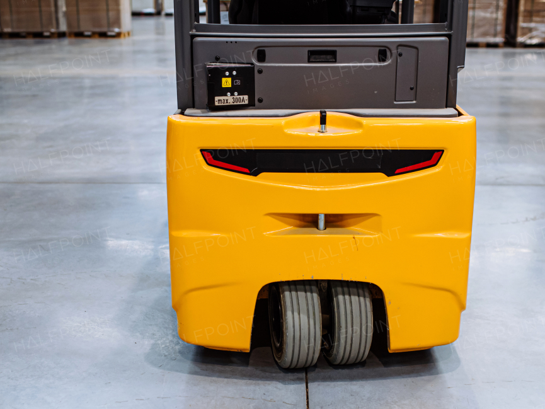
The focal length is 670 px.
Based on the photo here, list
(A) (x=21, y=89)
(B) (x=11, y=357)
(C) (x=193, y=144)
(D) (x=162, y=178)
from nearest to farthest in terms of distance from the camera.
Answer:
(C) (x=193, y=144), (B) (x=11, y=357), (D) (x=162, y=178), (A) (x=21, y=89)

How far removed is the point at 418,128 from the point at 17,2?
15666 millimetres

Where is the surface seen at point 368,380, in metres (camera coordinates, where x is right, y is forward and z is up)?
(0.36, 2.50, -0.66)

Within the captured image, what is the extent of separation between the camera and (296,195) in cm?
225

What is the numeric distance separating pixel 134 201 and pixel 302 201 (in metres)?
2.65

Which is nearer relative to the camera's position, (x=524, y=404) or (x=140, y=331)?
(x=524, y=404)

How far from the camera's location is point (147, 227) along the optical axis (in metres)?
4.18

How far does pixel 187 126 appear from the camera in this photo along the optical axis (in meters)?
2.21

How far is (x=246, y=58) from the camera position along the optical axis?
2389mm

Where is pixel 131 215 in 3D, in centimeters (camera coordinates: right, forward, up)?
(-91, 440, -7)

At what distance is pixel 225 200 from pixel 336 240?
398mm

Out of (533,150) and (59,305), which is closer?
(59,305)

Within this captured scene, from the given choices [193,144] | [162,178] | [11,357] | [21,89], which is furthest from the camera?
[21,89]

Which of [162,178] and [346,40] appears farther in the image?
[162,178]

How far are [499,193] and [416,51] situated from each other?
2.75 meters

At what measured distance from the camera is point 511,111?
7917mm

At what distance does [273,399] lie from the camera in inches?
93.8

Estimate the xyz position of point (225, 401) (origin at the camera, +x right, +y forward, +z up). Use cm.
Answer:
(-17, 237, -70)

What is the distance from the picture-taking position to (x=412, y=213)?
228 cm

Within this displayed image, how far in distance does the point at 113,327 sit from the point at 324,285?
39.0 inches

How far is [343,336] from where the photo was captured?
246cm

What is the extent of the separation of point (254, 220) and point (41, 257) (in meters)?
1.90

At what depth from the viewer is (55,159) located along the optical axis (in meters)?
5.85
